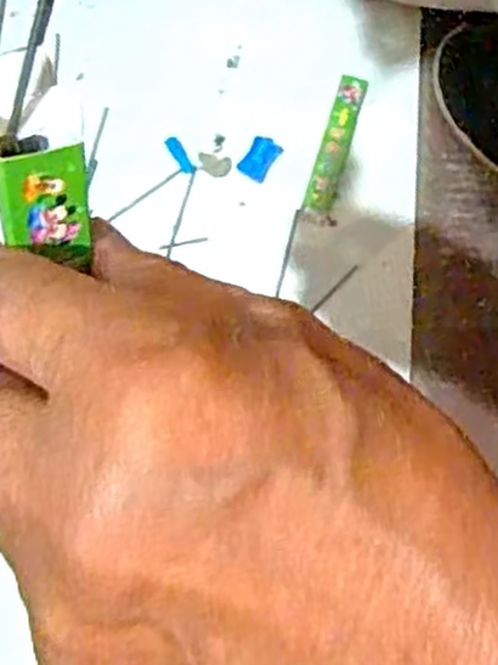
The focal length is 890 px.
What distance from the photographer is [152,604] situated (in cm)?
16.1

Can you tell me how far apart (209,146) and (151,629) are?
49.4cm

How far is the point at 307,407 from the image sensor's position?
0.524 feet

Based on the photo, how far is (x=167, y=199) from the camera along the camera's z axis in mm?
623

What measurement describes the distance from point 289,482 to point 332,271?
45.9cm

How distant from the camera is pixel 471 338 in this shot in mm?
606

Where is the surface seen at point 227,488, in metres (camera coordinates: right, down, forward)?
(-0.003, 0.025, 0.153)

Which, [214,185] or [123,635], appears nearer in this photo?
[123,635]

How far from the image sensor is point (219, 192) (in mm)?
620

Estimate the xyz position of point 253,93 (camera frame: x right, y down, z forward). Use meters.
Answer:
(0.003, -0.172, 0.622)

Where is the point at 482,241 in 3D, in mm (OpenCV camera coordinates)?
(163, -64, 610)

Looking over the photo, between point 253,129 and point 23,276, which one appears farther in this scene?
point 253,129

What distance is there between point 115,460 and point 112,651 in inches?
1.42

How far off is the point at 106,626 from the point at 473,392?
0.474 metres

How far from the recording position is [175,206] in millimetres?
622

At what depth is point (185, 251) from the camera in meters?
0.618

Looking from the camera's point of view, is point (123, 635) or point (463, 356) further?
point (463, 356)

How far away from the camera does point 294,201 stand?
612 millimetres

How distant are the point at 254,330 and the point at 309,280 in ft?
1.441

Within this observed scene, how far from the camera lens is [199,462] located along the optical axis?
0.151m
